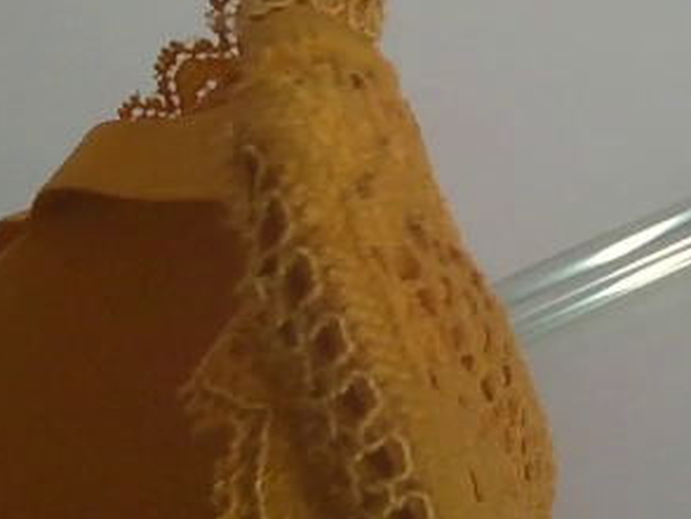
The spot at 654,151 sits 50 cm from the camera.
Looking through the camera, the spot at 424,513 is about 7 cm away.
Going straight from the spot at 266,203 to the spot at 520,156 covers 41 cm.
The distance from the spot at 424,513 to the spot at 137,254 is 5 cm.
The scene depth at the spot at 353,55 is 8 cm.
